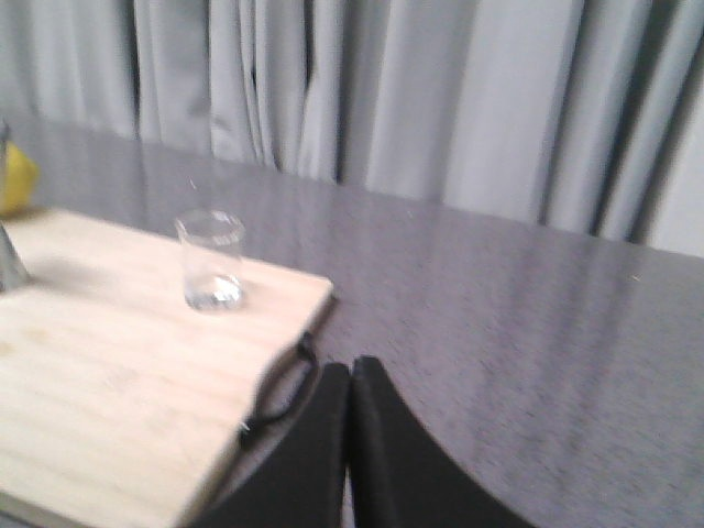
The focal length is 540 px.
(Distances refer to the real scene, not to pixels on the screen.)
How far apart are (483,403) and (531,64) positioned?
18.33 inches

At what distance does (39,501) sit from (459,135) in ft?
2.098

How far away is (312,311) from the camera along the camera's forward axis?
43.1 centimetres

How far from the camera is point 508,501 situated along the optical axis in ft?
1.004

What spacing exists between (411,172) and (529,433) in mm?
475

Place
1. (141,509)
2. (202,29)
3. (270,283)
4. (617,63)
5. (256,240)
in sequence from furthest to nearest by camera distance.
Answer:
(202,29) → (617,63) → (256,240) → (270,283) → (141,509)

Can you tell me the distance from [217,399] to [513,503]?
0.592 feet

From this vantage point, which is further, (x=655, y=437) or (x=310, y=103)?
(x=310, y=103)

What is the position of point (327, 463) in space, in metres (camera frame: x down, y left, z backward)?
(0.029, 0.004, -0.075)

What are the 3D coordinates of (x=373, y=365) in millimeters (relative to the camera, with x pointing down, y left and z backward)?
(23, -3, -110)

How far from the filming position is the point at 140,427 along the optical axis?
29.7 centimetres

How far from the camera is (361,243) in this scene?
24.06 inches

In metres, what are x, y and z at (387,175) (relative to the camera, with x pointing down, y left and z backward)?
(-0.110, -0.045, -0.774)

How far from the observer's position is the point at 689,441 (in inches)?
14.55

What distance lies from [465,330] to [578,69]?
1.316 feet

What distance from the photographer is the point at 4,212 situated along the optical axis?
1.684ft

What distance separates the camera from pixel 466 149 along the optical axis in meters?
0.748

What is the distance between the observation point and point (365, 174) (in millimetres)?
796

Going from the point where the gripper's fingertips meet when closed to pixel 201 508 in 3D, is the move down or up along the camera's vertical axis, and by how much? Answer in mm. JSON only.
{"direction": "down", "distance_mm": 97}

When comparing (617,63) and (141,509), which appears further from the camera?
(617,63)

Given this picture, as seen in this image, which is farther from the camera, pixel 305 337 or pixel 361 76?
pixel 361 76

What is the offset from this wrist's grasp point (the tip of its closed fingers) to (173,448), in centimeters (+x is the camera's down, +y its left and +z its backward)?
(7.2, 9.7, -16.9)

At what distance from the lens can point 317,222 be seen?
0.650 meters

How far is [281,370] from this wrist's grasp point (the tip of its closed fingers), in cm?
27.9

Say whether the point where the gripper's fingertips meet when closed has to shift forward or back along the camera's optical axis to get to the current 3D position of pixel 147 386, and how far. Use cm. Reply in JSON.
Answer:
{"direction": "forward", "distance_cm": 20.9}

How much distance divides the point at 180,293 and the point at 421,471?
0.389 meters

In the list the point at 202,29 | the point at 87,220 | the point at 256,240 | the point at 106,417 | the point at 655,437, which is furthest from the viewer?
the point at 202,29
